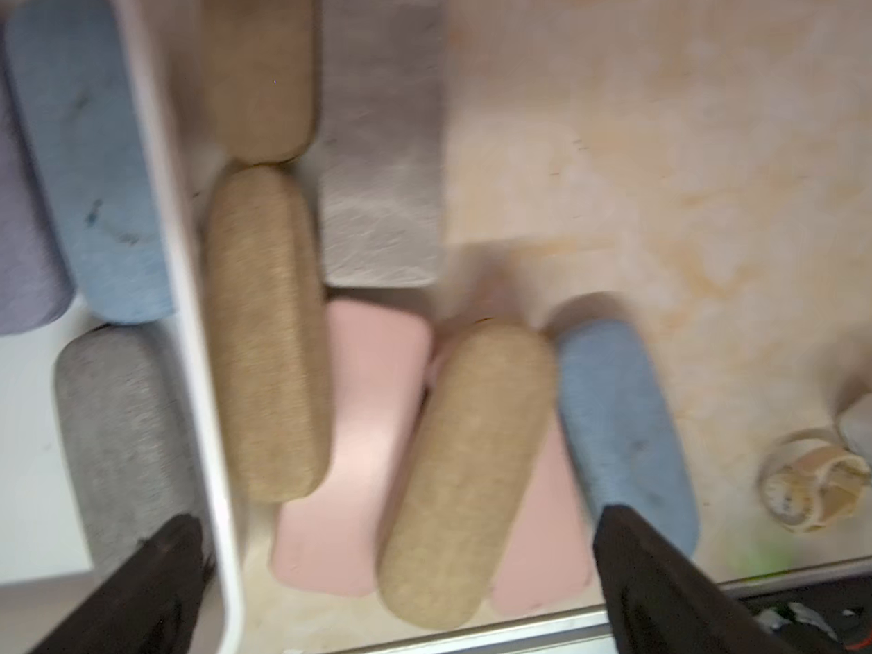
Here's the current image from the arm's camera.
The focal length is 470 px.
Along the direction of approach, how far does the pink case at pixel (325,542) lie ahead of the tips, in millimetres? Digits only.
119

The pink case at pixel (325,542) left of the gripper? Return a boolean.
True

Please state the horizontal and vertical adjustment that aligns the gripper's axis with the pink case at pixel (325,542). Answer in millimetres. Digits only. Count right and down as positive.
(-43, 159)

